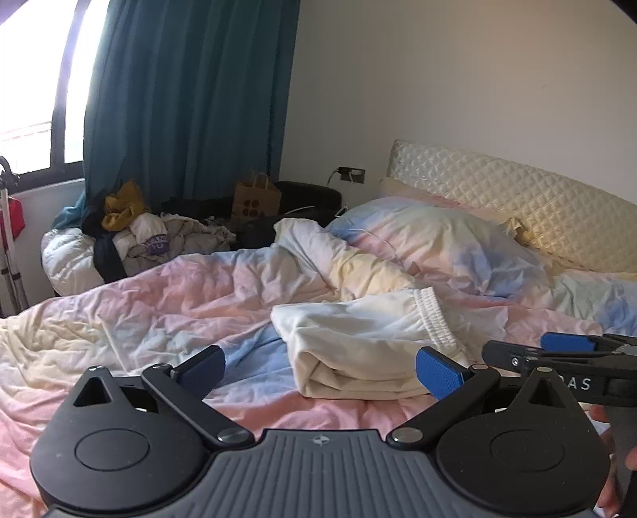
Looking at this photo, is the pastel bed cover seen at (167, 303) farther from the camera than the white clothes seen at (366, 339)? yep
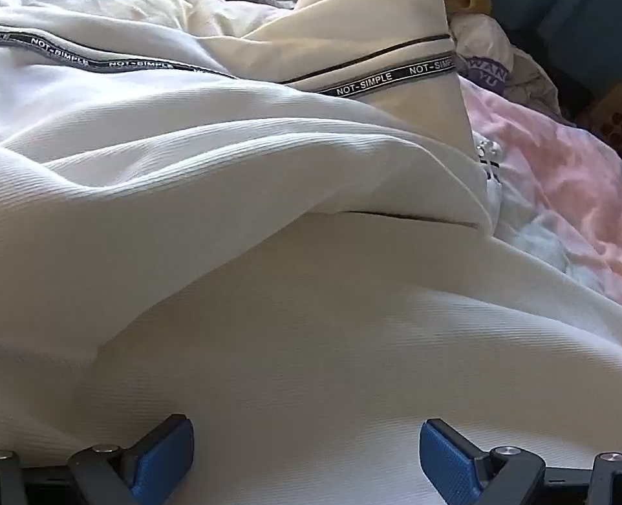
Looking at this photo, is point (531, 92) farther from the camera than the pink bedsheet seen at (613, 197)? yep
